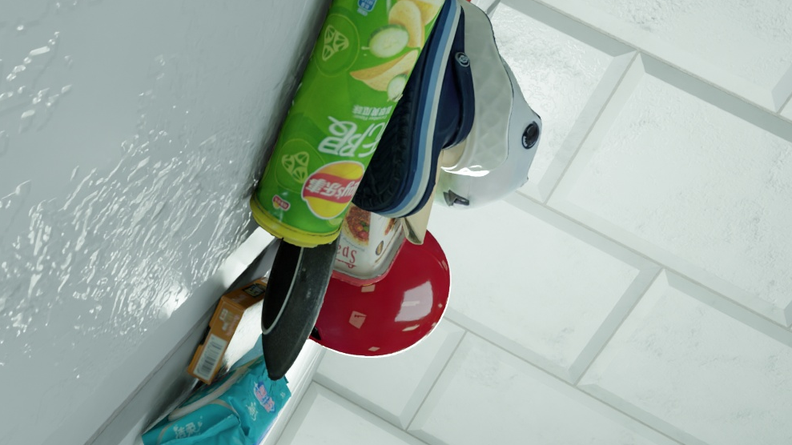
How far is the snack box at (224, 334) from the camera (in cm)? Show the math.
Edges: (261, 278), (200, 381)
True span: about 11.4 cm
Span in the image = sqrt((261 - 200)^2 + (381 - 278)^2) = 120 px
Focal length: about 730 px
Distance from the camera = focal length * true span / span in the image = 730 * 11.4 / 120 = 69.3 cm
